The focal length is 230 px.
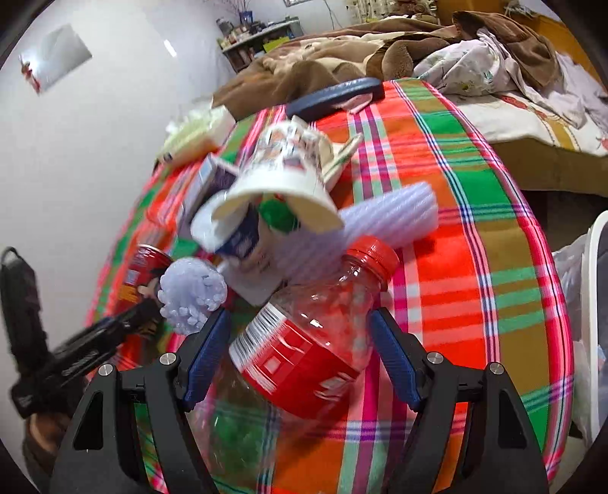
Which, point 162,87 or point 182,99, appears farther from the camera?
point 182,99

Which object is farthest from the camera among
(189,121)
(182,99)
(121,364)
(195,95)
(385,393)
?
(195,95)

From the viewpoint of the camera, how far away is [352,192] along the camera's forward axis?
189 millimetres

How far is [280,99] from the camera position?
42.5cm

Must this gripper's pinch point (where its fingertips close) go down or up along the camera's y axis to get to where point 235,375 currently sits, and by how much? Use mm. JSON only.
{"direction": "down", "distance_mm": 49}

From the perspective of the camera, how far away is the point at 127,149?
918 mm

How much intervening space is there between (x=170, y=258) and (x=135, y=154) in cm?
121.6

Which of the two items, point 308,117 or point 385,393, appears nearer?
point 385,393

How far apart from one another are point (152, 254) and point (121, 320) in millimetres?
67

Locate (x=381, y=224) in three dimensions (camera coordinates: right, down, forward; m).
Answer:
(0.049, -0.016, 0.130)

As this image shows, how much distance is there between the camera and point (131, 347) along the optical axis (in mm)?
192

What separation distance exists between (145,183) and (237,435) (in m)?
1.335

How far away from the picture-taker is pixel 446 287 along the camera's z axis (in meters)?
0.122

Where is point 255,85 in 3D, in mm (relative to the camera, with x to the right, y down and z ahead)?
(-102, -402, 454)

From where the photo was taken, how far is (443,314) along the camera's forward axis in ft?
0.379

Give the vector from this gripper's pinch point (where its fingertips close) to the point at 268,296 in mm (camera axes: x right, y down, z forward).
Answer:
(-22, -5, 37)

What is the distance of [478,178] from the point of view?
0.147m

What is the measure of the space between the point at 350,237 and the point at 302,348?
72mm

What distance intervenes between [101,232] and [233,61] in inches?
75.87

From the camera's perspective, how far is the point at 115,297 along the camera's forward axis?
0.249 meters

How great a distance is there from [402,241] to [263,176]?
0.299 ft

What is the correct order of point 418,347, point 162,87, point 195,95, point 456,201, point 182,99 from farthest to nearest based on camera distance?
point 195,95 > point 182,99 > point 162,87 > point 456,201 > point 418,347

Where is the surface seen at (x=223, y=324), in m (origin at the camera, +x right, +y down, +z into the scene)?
(-0.035, 0.034, 0.103)

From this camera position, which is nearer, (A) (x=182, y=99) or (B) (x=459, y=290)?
(B) (x=459, y=290)

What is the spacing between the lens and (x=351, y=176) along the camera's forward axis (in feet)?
0.655

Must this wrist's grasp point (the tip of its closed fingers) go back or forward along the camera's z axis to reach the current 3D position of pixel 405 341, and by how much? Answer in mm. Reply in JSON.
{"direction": "back", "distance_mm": 47}

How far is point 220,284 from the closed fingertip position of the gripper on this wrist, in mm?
51
